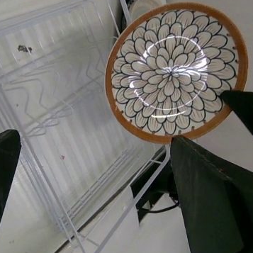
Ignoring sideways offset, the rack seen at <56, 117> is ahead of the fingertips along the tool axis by 24.6 cm.
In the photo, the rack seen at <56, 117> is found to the left of the gripper.
